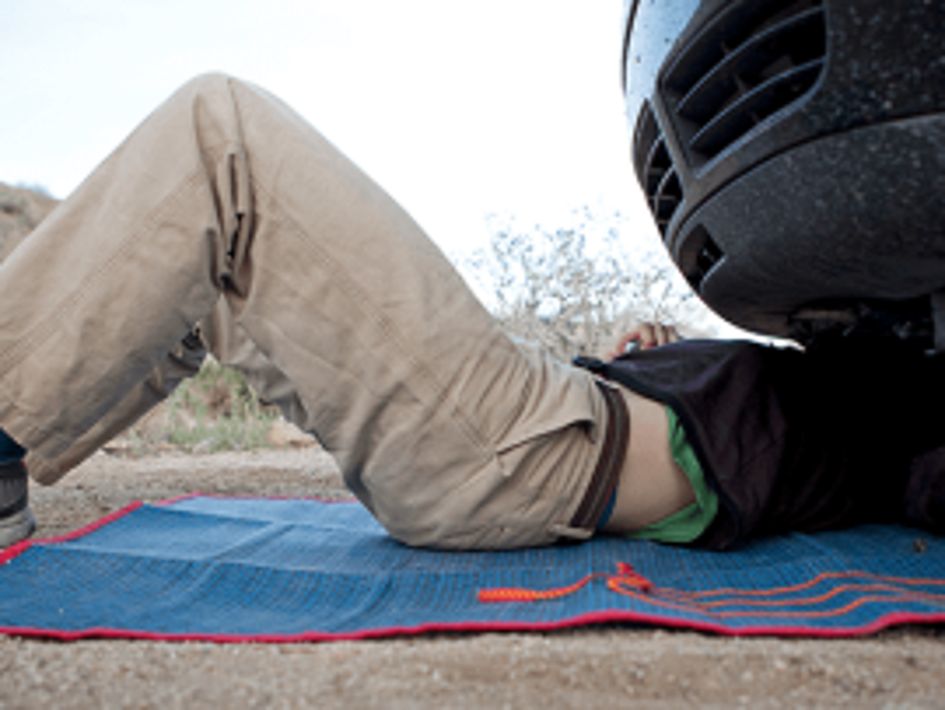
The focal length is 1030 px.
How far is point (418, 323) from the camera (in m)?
0.879
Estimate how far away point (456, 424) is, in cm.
89.9
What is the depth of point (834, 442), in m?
1.023
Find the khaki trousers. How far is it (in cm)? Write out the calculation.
Pixel: (281, 320)
Edge pixels: (22, 243), (596, 445)
Size in the image = √((596 − 22)² + (445 − 243)²) = 609 px
Actual size ≈ 52.1 cm
Distance = focal length × actual size / size in the image = 1030 × 52.1 / 609 = 88.1 cm
